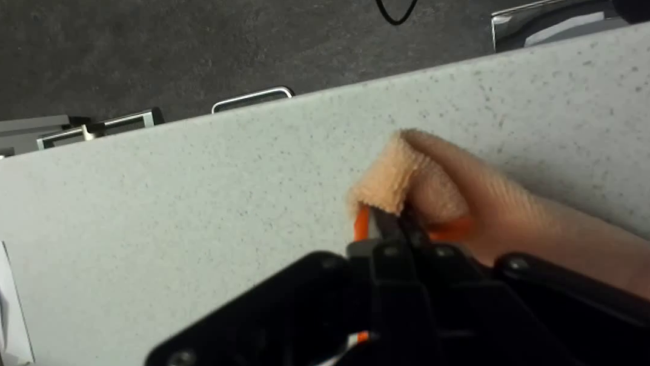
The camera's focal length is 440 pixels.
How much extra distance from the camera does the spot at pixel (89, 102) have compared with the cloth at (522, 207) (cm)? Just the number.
172.9
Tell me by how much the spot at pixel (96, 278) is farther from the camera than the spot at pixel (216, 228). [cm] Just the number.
10.9
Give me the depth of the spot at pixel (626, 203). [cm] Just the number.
19.3
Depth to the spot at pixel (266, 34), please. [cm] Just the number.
135.4
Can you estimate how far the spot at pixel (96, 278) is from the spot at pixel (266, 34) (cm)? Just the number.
107.1
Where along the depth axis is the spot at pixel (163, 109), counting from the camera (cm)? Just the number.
166.8
